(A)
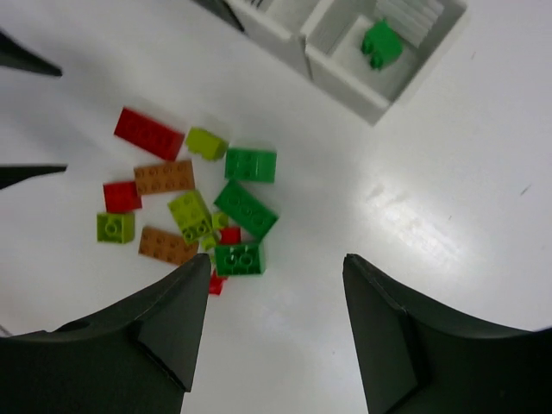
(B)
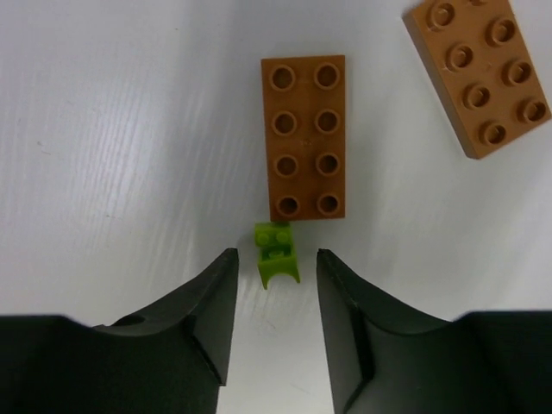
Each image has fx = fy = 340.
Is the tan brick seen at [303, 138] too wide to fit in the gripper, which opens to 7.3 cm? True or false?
False
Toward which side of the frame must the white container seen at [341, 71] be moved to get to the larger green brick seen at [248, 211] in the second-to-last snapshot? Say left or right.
left
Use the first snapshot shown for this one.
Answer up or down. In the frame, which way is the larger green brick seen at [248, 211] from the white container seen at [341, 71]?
down
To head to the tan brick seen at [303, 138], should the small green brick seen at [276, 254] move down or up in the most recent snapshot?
up
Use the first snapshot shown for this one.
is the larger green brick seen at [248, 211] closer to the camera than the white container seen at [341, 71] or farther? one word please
farther
